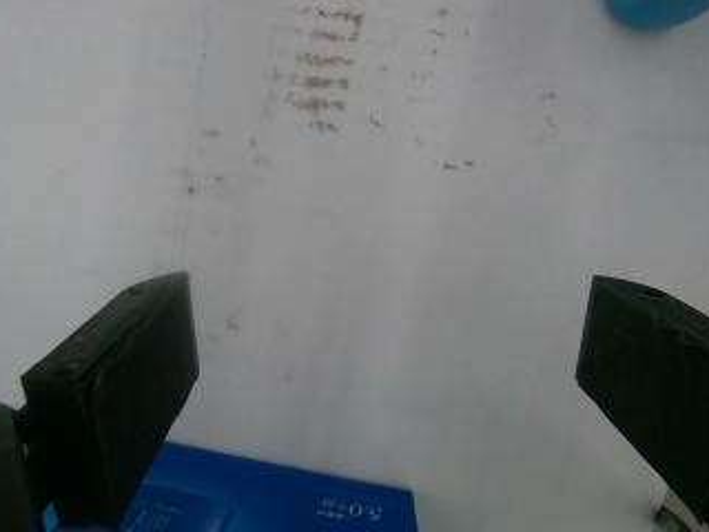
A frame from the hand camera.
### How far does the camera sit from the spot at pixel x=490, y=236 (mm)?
The depth is 256 millimetres.

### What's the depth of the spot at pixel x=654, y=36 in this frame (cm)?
Looks like 24.4 centimetres.

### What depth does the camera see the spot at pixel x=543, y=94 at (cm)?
Close to 24.7 centimetres.

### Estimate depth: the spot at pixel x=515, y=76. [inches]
About 9.7 inches.

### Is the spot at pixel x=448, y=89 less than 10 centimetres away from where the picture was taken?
No.

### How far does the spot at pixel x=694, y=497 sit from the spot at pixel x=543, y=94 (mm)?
The distance is about 219 millimetres.

